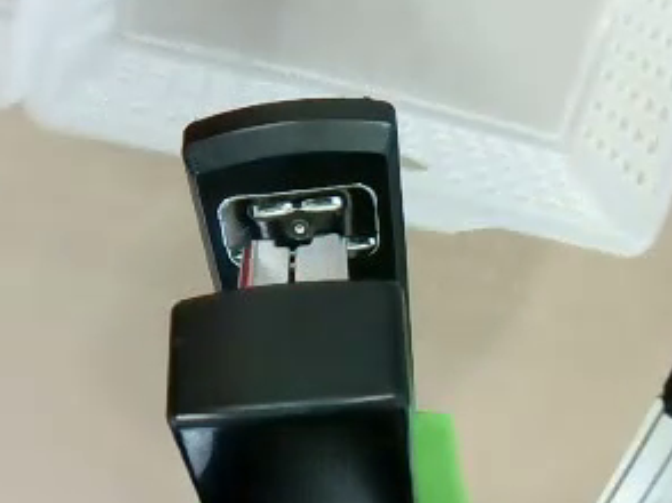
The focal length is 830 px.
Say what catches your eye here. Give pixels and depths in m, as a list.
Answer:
- stapler [300,426]: 0.090 m

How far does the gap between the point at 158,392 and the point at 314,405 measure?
1.012 feet

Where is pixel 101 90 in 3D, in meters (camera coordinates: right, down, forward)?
(-0.077, -0.053, 0.262)

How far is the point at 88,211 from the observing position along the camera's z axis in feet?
1.12

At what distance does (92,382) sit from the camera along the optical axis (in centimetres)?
37.7

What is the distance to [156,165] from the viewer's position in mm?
334

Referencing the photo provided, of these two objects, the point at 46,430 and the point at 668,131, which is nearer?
the point at 668,131

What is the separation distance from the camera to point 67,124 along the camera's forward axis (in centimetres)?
24.7

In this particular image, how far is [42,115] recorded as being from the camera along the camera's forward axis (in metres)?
0.24

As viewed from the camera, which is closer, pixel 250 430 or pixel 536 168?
pixel 250 430

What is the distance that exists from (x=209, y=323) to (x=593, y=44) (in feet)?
0.89

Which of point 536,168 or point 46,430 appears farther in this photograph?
point 46,430

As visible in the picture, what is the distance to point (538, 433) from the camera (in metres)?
0.40

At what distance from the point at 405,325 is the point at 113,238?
0.27 m

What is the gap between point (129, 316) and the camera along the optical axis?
36.3cm

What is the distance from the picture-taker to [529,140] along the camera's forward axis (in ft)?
1.08

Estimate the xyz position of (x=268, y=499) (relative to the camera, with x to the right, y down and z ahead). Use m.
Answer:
(-0.008, 0.031, 0.100)

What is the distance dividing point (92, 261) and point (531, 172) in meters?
0.19
